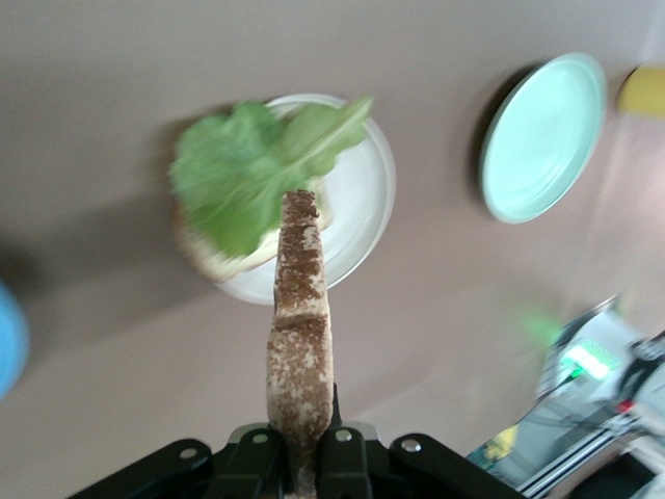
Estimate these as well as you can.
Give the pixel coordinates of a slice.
(298, 313)
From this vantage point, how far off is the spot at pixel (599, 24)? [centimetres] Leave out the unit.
47.8
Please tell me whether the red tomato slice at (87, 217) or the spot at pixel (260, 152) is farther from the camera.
red tomato slice not visible
